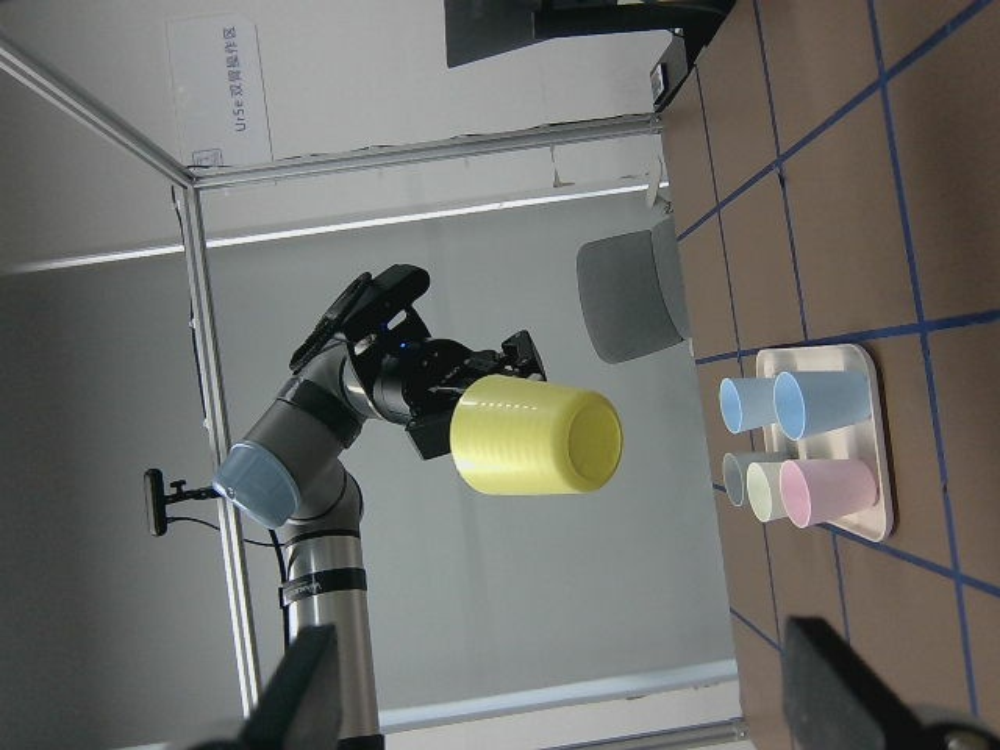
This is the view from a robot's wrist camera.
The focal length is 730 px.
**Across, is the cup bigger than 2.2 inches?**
yes

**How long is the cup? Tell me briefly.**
5.0 inches or so.

